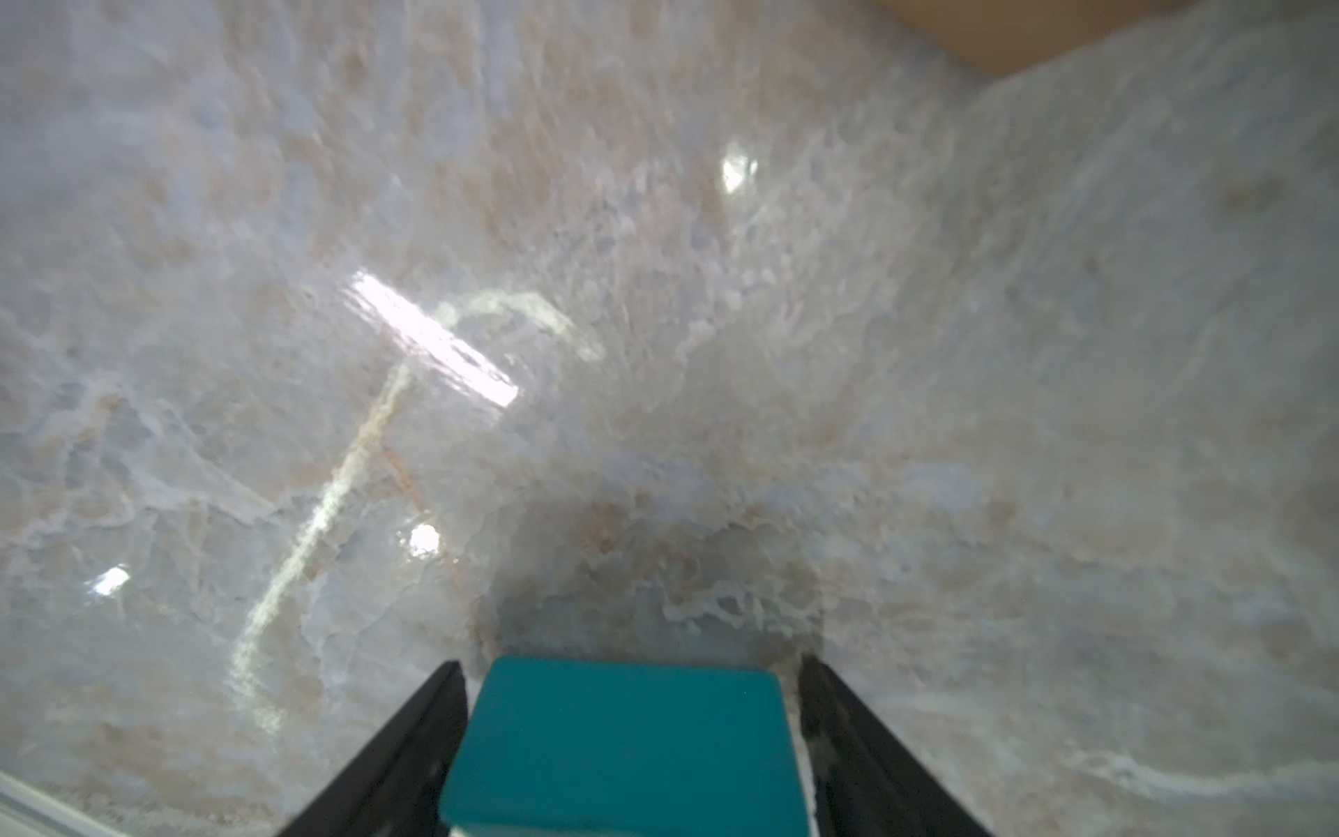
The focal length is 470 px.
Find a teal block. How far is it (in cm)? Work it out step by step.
Position in the image: (597, 748)
Edge pixels: (460, 747), (792, 747)
Size in the image = 792 - 460 = 332 px
True size ~ 5.7 cm
Depth = focal length * true size / size in the image = 470 * 5.7 / 332 = 8.1 cm
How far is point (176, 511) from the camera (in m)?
0.094
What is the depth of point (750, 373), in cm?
7.7
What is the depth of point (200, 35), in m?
0.066
